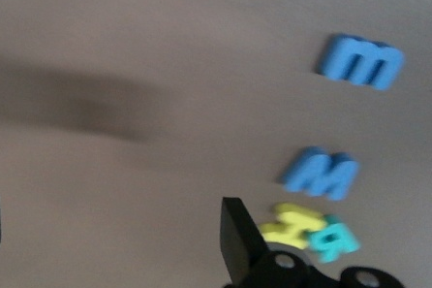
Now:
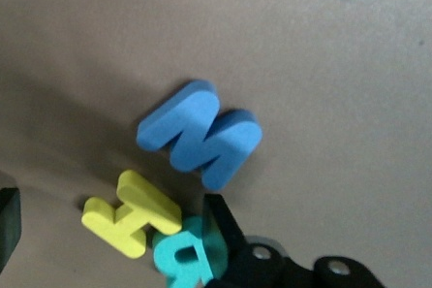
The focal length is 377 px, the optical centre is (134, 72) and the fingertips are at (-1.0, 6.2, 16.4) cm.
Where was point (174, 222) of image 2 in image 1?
[319, 222]
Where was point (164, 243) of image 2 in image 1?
[317, 236]
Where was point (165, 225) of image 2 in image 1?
[313, 226]
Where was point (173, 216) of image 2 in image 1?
[318, 219]
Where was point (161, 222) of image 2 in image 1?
[310, 225]
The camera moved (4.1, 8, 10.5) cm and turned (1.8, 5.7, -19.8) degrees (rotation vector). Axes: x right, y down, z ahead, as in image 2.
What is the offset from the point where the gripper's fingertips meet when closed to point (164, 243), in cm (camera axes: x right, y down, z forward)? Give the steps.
Same point in image 1: (317, 236)
Lens distortion: small
With the camera's turn undone = (317, 236) rotated by (-1.8, -5.7, 19.8) degrees = (210, 290)
Parallax in y = 290 - 243 = 47 px
Pixels from centre = 290 - 72 = 218 px
Depth = (focal length × move down - pixels from centre × move ahead) / parallax = (377 × 8 - 218 × 10.5) / 47 = (3016 - 2289) / 47 = 727 / 47 = 15.5 cm
Right of the camera = (x - centre x) × depth / focal length = (164 - 134) × 15.5 / 377 = 1.2 cm
Down from the camera = (y - centre y) × depth / focal length = (243 - 72) × 15.5 / 377 = 7.0 cm
Offset = (right, down, depth) - fingertips = (1.2, 7.0, 15.5) - (-1.0, 6.2, 16.4) = (2.2, 0.8, -0.9) cm
Between the fingers? maybe
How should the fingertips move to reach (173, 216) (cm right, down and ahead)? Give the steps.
Same point in image 1: (318, 219)
Lens distortion: small
With the camera's turn undone = (318, 219) rotated by (-1.8, -5.7, 19.8) degrees = (216, 274)
Parallax in y = 274 - 216 = 58 px
Pixels from centre = 274 - 72 = 202 px
Depth = (focal length × move down - pixels from centre × move ahead) / parallax = (377 × 8 - 202 × 10.5) / 58 = (3016 - 2121) / 58 = 895 / 58 = 15.4 cm
Right of the camera = (x - centre x) × depth / focal length = (173 - 134) × 15.4 / 377 = 1.6 cm
Down from the camera = (y - centre y) × depth / focal length = (216 - 72) × 15.4 / 377 = 5.9 cm
Offset = (right, down, depth) - fingertips = (1.6, 5.9, 15.4) - (-1.0, 6.2, 16.4) = (2.6, -0.3, -1.0) cm
Between the fingers? maybe
